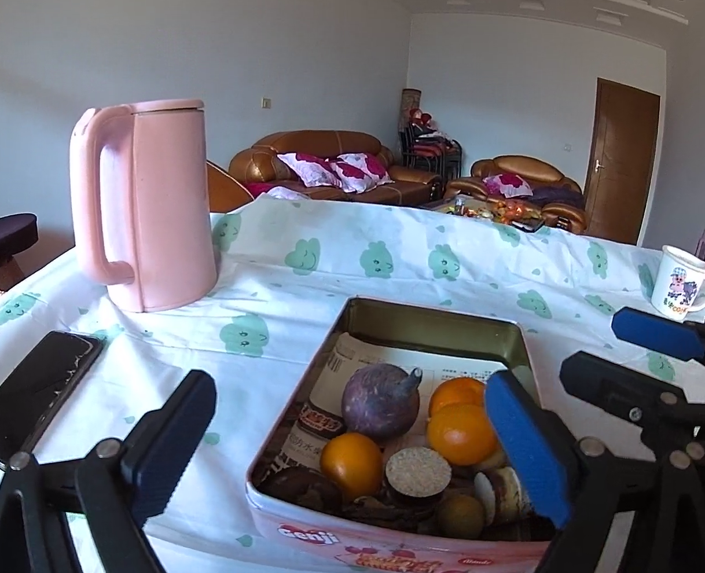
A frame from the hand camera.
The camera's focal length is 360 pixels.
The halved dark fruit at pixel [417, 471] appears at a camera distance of 16.2 centimetres.
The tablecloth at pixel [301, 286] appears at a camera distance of 39.3 centimetres.
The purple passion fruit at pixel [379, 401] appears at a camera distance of 19.5 centimetres.
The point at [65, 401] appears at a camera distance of 19.5 centimetres.
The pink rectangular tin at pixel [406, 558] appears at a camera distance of 12.0 centimetres.
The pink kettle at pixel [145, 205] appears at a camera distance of 29.1 centimetres.
